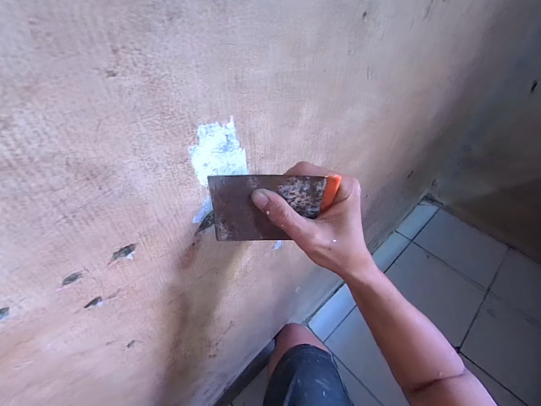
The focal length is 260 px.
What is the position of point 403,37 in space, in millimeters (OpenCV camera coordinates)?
(150, -187, 299)

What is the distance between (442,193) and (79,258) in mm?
1502

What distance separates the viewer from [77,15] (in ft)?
0.338

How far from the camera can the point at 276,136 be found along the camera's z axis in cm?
23.4

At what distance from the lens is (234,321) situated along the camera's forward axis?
0.411 meters

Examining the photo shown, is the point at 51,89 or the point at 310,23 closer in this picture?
the point at 51,89

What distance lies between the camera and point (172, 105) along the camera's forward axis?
0.151 meters

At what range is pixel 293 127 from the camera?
245mm

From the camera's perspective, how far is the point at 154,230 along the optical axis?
0.193 m

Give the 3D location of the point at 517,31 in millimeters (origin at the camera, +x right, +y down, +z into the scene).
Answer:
(822, -569, 877)

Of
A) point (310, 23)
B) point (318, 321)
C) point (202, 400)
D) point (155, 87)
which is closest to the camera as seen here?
point (155, 87)

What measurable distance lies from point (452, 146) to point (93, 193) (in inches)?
54.45

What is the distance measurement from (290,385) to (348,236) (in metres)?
0.489

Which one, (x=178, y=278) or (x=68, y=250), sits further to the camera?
(x=178, y=278)

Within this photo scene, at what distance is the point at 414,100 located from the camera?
1.481 feet

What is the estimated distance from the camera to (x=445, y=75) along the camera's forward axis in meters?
0.511

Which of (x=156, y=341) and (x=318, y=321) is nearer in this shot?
(x=156, y=341)

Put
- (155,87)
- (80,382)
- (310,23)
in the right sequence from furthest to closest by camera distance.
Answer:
(80,382) → (310,23) → (155,87)

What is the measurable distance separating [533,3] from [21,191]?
133.3 cm

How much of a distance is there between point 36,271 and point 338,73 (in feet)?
0.900

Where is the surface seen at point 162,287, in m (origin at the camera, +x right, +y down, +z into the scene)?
(-0.097, 0.076, 0.238)

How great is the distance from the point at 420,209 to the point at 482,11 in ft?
3.182

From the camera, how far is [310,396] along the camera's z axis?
0.529 metres
